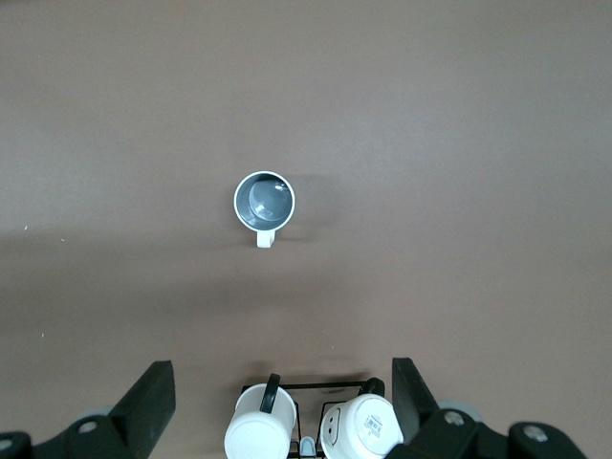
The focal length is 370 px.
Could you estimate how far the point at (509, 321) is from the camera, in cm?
61.6 centimeters from the camera.
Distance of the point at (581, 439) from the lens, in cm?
63.9 centimeters, roughly.
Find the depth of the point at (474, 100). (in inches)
The depth is 22.6 inches.
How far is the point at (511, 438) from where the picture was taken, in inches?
That's 3.8 inches.
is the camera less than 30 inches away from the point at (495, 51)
yes
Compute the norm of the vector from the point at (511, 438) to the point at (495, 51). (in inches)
24.3 inches or so.
